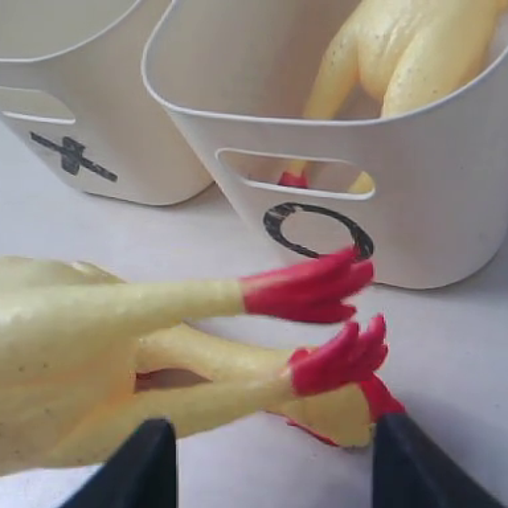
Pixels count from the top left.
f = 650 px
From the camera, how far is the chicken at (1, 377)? 19.0 centimeters
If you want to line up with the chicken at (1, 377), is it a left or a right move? left
